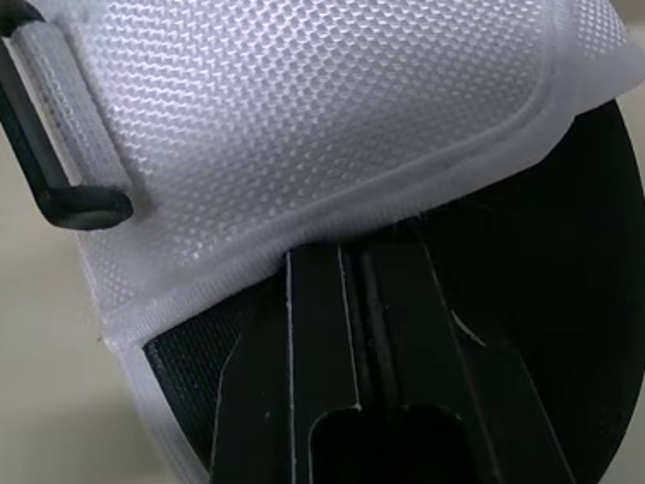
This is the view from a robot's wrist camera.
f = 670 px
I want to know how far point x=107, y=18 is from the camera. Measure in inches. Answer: 3.5 inches
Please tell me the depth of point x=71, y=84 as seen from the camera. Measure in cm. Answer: 8.8 centimeters
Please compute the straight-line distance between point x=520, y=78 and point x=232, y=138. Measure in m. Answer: 0.041 meters
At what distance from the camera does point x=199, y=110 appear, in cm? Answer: 8.7 centimeters
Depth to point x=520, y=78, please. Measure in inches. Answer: 3.6 inches
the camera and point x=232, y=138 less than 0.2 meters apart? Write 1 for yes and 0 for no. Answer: 1
